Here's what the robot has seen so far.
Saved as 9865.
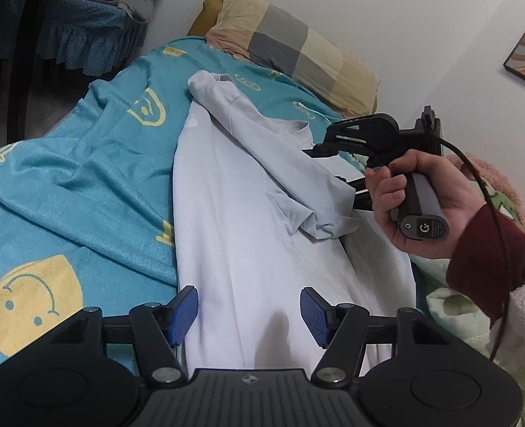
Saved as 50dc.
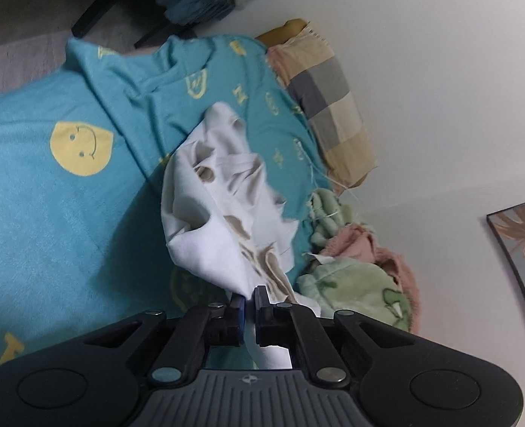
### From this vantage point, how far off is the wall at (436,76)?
102.3cm

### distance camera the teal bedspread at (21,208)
15.6cm

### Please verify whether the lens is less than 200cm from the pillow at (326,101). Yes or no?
Yes

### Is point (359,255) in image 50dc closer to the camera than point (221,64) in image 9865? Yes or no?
No

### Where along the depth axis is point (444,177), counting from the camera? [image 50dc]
129.9cm

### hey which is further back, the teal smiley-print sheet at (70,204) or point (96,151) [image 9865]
Point (96,151)

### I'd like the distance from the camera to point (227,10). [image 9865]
78.8cm

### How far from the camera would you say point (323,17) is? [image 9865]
93.3cm

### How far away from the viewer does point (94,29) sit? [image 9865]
57.7cm

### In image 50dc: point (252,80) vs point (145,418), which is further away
Point (252,80)

